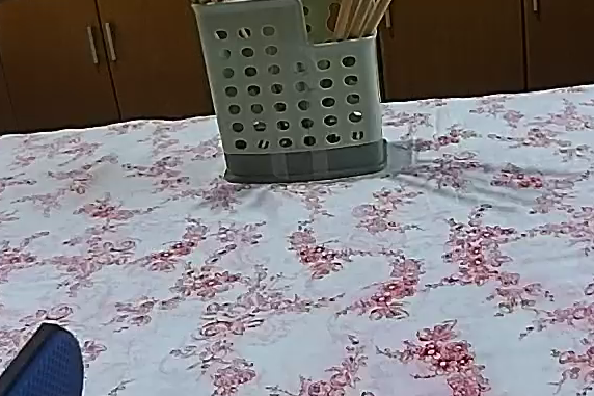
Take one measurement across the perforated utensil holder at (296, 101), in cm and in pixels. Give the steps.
True span ≈ 12.6 cm
Edge pixels: (211, 90), (377, 73)
Span in pixels = √((377 - 211)² + (90 - 73)²) = 167 px
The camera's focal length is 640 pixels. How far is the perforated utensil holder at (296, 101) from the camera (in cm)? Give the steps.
Depth = focal length · true span / span in pixels = 640 · 12.6 / 167 = 48.3 cm
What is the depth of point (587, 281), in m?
0.33
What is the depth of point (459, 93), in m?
1.70
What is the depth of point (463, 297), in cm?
33.3
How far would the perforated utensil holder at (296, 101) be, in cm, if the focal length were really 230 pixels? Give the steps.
Depth = focal length · true span / span in pixels = 230 · 12.6 / 167 = 17.4 cm
